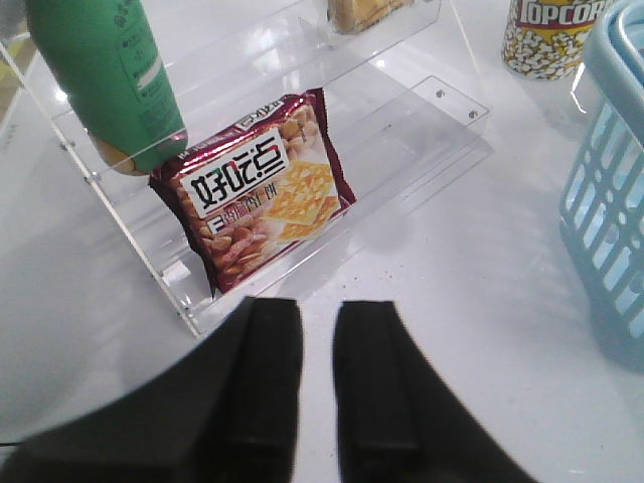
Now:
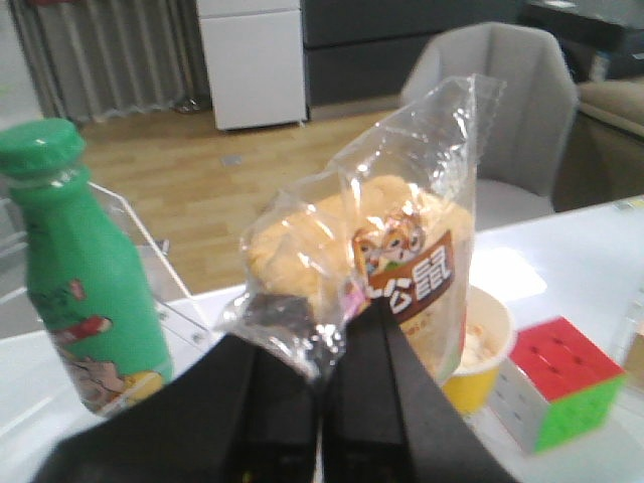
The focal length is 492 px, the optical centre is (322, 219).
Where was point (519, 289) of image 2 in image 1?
out of view
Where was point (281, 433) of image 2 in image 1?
on the gripper
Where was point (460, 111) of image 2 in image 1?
out of view
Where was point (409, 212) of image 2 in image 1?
out of view
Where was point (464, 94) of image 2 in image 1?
out of view
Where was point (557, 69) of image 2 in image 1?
out of view
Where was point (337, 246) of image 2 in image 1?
out of view
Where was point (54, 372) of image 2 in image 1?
out of view
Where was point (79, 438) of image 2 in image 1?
on the gripper
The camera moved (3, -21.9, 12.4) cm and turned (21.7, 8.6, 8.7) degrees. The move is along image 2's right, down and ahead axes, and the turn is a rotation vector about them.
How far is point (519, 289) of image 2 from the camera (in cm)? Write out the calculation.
Match in image 1: out of view, so can't triangulate
Estimated depth ≈ 70.7 cm
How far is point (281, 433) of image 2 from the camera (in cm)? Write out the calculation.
Match in image 1: it moves with the camera, so can't triangulate
Estimated depth ≈ 7.4 cm
